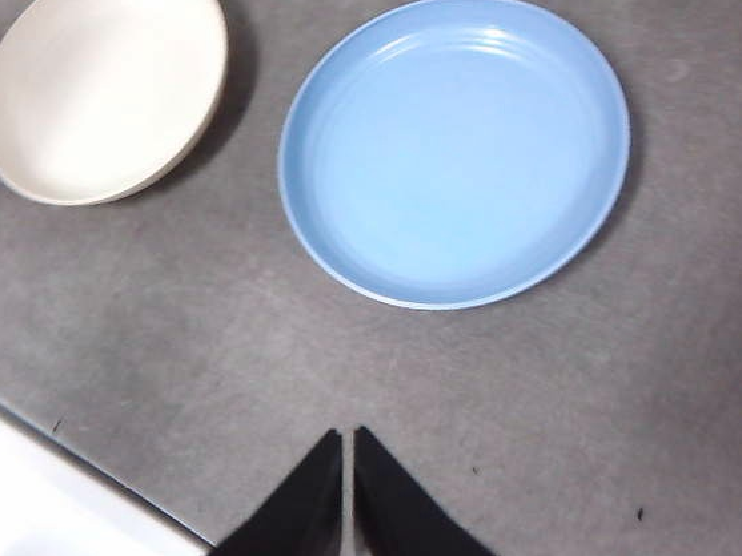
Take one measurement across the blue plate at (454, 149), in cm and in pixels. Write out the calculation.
True size ~ 20.1 cm
Opposite edges: (279, 152), (629, 152)
Size in the image = 629 - 279 = 350 px
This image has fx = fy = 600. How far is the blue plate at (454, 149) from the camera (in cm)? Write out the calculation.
Distance from the camera = focal length * true size / size in the image = 600 * 20.1 / 350 = 34.5 cm
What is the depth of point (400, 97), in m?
0.39
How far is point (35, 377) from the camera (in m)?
0.41
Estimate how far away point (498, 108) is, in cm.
37.0
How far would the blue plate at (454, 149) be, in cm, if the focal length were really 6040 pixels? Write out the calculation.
Distance from the camera = focal length * true size / size in the image = 6040 * 20.1 / 350 = 346.9 cm
